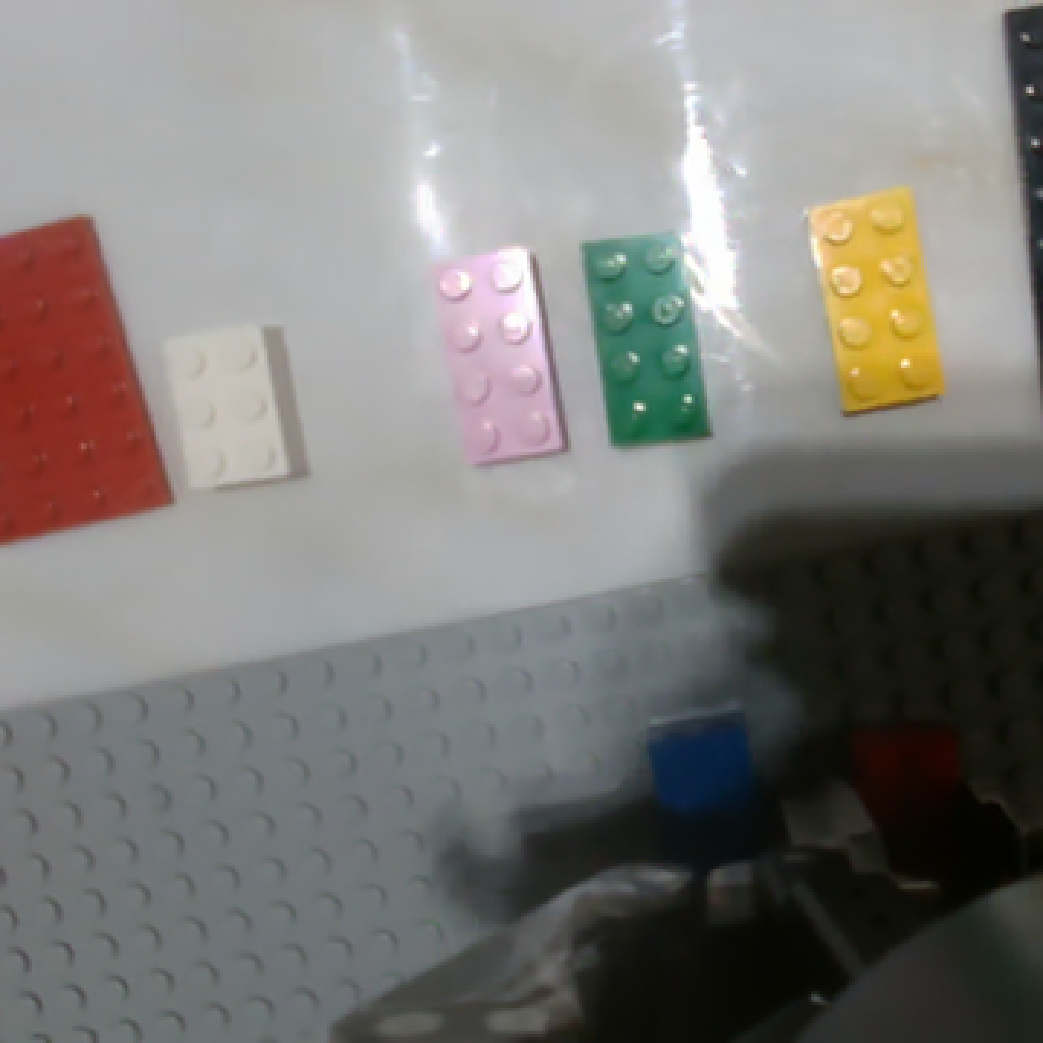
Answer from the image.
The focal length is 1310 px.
1. If a vertical line is drawn on the image halfway between the pink brick @ (496, 343) and the small red Lego block @ (13, 294), is the pink brick @ (496, 343) to its left or right?
Right
2. An arrow drawn on the photo from the orange-yellow block @ (864, 230) to the small red Lego block @ (13, 294) points which way horizontally, left or right?
Left
3. Looking at the front of a transparency of this image, is the orange-yellow block @ (864, 230) on the right or left of the pink brick @ (496, 343)?
Right
